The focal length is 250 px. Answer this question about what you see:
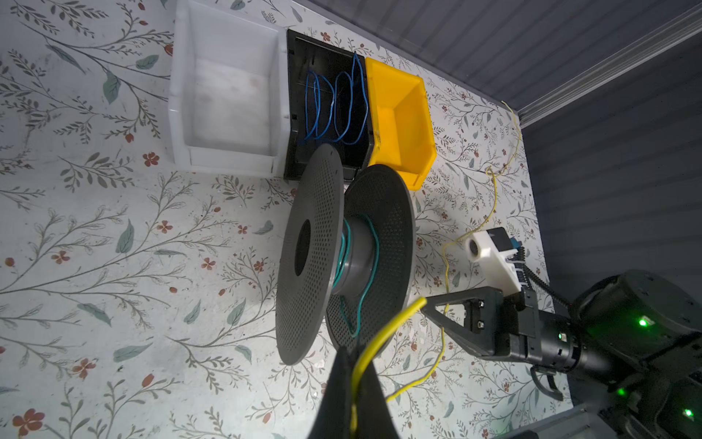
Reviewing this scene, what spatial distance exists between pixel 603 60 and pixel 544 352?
2.392ft

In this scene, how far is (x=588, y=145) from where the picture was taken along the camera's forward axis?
24.83 inches

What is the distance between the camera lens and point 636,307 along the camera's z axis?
211mm

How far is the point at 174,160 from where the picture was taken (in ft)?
0.907

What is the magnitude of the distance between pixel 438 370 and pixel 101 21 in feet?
2.160

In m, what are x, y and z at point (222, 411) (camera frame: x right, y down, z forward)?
(-0.145, 0.200, 0.275)

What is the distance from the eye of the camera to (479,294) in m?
0.277

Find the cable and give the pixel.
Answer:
[383,334]

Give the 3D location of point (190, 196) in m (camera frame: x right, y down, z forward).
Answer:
(-0.200, -0.027, 0.306)

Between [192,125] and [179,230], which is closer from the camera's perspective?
[179,230]

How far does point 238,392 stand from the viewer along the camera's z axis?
0.937 feet

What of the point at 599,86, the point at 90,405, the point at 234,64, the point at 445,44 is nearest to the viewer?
the point at 90,405

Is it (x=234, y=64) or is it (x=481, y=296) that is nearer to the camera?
(x=481, y=296)

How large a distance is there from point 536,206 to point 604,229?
16.3 centimetres

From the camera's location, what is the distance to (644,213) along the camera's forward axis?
20.83 inches

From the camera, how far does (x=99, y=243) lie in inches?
10.21

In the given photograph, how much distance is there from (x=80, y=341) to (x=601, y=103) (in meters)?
1.041

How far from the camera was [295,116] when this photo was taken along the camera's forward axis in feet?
1.010
